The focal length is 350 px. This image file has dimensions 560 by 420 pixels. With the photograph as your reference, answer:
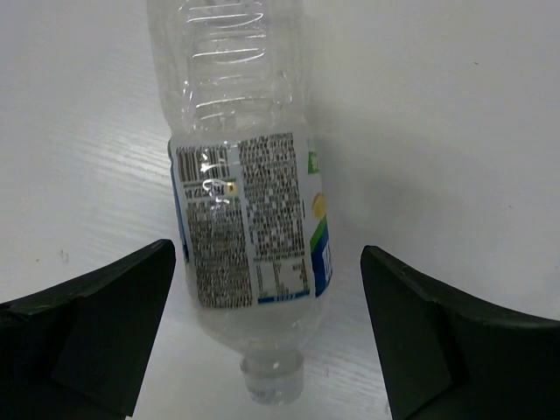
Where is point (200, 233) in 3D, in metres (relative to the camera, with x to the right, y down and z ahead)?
(-0.031, 0.008, 0.135)

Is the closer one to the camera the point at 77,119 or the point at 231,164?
the point at 231,164

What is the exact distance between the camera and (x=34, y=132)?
0.626ft

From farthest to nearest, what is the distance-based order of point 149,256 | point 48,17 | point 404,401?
point 48,17 > point 149,256 > point 404,401

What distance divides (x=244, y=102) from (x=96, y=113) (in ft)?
0.27

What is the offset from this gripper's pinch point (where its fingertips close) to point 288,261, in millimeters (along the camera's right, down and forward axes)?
(9, 2, -13)

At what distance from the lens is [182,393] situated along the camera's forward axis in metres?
0.21

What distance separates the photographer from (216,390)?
0.21 metres

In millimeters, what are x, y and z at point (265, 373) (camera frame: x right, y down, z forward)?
(-7, 76, 162)

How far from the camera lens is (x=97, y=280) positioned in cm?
9.8

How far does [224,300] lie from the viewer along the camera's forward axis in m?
0.14

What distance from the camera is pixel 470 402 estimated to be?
68 mm

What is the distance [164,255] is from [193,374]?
0.355 ft

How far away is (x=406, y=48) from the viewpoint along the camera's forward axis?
7.59 inches

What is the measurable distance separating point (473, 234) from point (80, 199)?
0.23 meters

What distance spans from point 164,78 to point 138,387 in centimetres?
15.4

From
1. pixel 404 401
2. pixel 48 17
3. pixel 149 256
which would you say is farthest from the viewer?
pixel 48 17

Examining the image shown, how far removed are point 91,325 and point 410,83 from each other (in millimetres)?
193

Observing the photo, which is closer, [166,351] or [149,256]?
[149,256]

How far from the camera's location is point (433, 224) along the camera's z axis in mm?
204

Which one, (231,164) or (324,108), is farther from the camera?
(324,108)

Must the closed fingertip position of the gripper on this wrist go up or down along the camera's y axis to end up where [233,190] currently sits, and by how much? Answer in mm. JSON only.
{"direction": "up", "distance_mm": 25}

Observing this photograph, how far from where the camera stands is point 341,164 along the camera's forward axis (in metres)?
0.20

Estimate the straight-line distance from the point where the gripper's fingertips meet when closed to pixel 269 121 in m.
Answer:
0.08

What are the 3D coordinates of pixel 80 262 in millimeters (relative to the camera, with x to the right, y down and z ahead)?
(-117, 29, 199)

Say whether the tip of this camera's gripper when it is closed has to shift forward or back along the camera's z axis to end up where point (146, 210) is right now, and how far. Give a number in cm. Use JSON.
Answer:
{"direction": "forward", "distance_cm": 4.8}

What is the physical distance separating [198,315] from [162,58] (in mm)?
140
